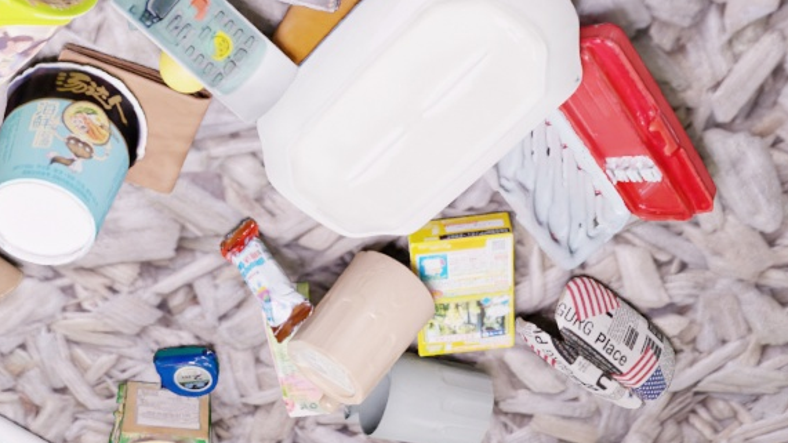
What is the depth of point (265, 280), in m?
1.032
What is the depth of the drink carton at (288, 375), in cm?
112.9
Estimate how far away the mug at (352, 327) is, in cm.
107.5
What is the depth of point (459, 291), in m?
1.084
